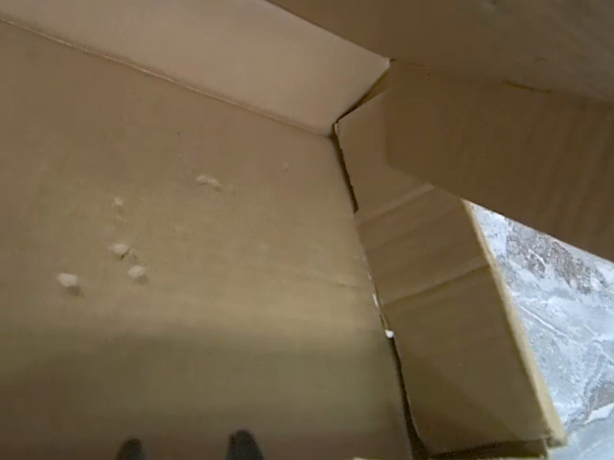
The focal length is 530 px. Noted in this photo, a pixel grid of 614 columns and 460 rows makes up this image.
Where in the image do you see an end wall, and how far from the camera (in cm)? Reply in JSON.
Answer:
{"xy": [453, 329], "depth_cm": 24.3}

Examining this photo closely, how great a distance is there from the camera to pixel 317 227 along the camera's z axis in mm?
248

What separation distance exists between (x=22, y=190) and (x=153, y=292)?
0.180 feet

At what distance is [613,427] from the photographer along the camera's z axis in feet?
1.545

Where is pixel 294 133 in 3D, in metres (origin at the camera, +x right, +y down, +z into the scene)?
(-0.008, -0.043, 0.255)

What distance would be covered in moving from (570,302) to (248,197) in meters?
0.331

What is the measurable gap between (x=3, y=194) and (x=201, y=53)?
0.302ft

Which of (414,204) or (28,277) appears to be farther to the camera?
(414,204)

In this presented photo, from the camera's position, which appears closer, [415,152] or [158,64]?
[158,64]

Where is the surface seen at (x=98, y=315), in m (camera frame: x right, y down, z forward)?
(-0.067, 0.026, 0.165)

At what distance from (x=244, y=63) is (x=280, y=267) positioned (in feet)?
0.263

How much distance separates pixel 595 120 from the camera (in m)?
0.174

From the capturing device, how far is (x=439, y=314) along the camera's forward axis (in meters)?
0.245

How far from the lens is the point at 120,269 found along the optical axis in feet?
0.574

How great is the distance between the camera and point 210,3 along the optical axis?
0.611 ft

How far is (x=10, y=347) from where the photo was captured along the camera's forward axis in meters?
0.143

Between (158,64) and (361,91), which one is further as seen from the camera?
(361,91)

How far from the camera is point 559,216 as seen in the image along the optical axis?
0.619ft
